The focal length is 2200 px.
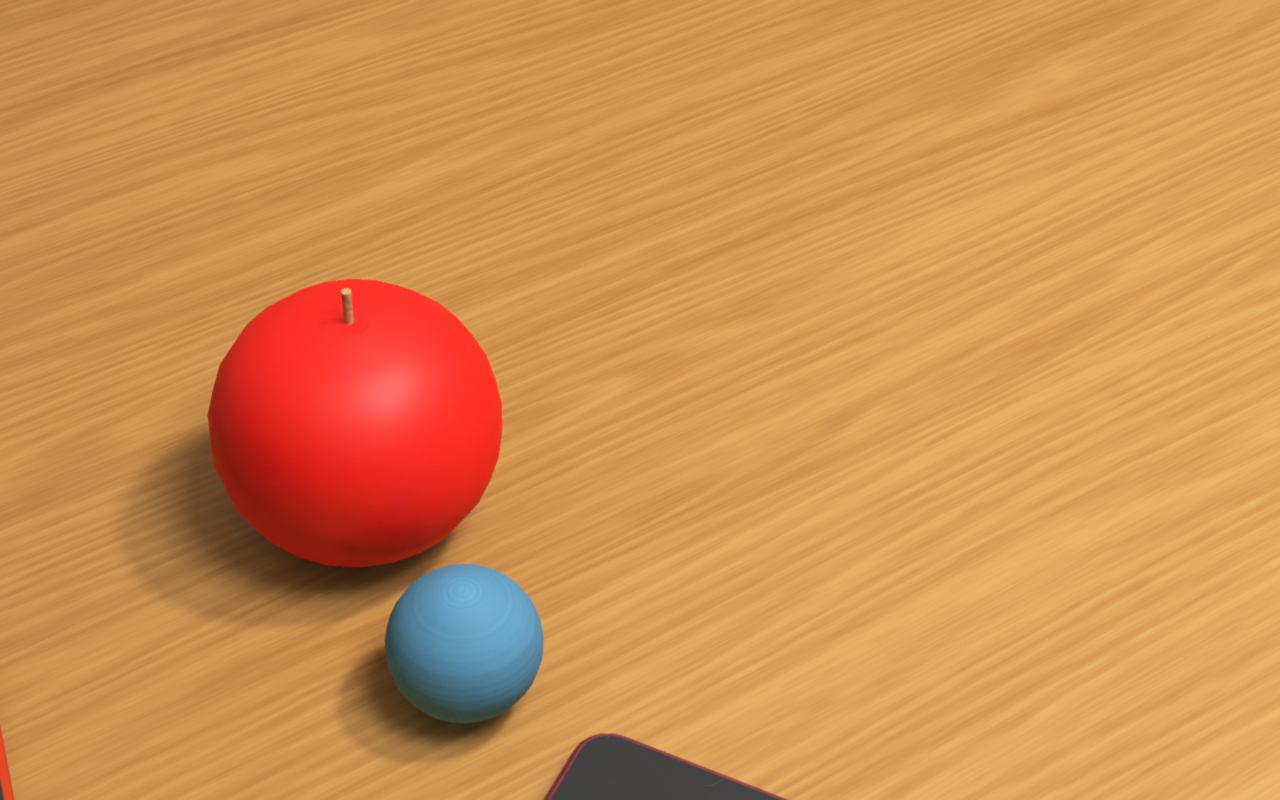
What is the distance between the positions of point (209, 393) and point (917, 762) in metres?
0.23

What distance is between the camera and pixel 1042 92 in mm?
770

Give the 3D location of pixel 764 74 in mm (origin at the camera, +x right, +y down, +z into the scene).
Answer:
(44, -114, 772)

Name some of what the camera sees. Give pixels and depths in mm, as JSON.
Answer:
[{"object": "ball", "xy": [464, 643], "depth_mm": 534}]

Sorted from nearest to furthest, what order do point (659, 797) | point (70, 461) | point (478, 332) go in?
point (659, 797)
point (70, 461)
point (478, 332)

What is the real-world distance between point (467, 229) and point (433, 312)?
133mm

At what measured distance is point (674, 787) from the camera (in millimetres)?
538

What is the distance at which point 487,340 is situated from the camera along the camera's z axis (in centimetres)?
66.6

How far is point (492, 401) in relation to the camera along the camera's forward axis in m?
0.58

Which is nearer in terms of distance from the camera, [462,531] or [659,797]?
[659,797]

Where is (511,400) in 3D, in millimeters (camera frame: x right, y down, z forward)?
(-38, 0, 648)

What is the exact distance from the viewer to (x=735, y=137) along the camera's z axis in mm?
745

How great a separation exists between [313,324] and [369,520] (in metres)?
0.05

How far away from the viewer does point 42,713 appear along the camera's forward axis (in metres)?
0.56

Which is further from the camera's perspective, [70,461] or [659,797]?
[70,461]

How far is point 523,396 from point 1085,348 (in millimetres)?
173

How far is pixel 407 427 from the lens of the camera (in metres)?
0.55

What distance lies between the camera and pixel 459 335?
0.58 metres
